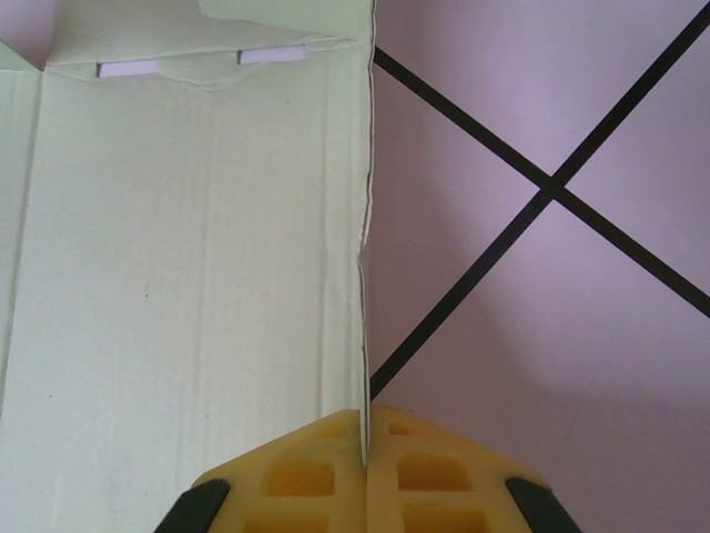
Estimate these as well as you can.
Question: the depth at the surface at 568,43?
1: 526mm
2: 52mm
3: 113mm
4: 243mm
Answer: 3: 113mm

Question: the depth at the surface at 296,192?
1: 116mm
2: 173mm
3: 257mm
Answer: 1: 116mm

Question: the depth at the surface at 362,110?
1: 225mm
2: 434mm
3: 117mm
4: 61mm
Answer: 3: 117mm

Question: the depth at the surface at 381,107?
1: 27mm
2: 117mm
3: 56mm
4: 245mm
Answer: 2: 117mm

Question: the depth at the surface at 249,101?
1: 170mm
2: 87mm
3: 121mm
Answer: 3: 121mm

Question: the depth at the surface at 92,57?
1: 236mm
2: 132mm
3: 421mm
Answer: 2: 132mm

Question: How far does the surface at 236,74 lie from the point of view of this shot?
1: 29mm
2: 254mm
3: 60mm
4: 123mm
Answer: 4: 123mm

